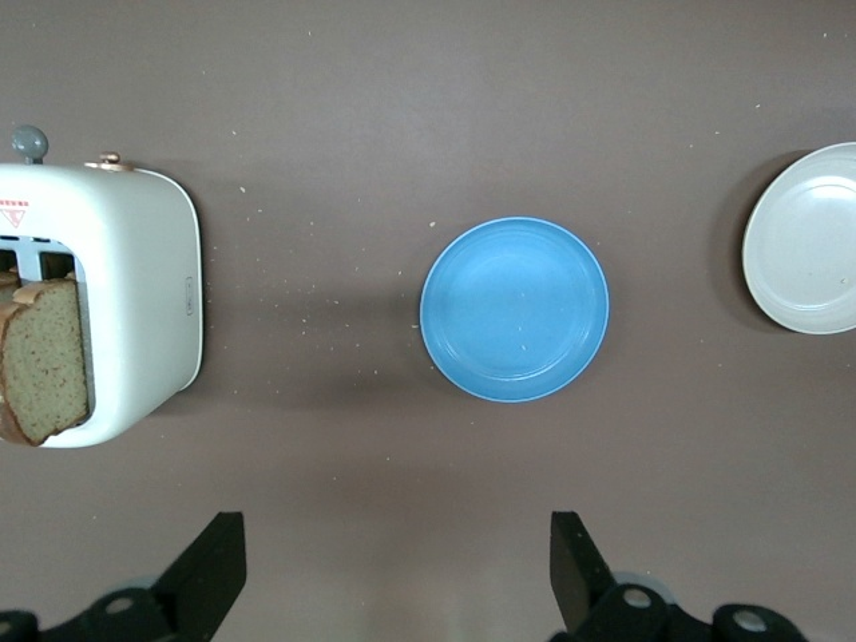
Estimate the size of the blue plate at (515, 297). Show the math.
Real size ≈ 19.9 cm
Edges: (420, 309), (607, 309)
Apparent size = 607 − 420 = 187 px
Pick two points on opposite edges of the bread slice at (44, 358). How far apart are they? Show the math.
Real size ≈ 11.3 cm
Edges: (44, 281), (44, 440)
Apparent size = 440 − 281 = 159 px
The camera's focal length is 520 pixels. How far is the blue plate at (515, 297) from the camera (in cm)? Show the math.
Distance from the camera = focal length × real size / apparent size = 520 × 19.9 / 187 = 55.3 cm
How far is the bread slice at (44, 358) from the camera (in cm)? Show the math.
Distance from the camera = focal length × real size / apparent size = 520 × 11.3 / 159 = 37.0 cm
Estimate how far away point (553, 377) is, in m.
0.575
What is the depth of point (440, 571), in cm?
64.8
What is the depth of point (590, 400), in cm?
59.7
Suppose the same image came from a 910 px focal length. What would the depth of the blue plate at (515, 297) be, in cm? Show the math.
Distance from the camera = focal length × real size / apparent size = 910 × 19.9 / 187 = 96.8 cm
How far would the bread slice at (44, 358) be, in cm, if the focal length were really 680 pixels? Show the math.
Distance from the camera = focal length × real size / apparent size = 680 × 11.3 / 159 = 48.3 cm
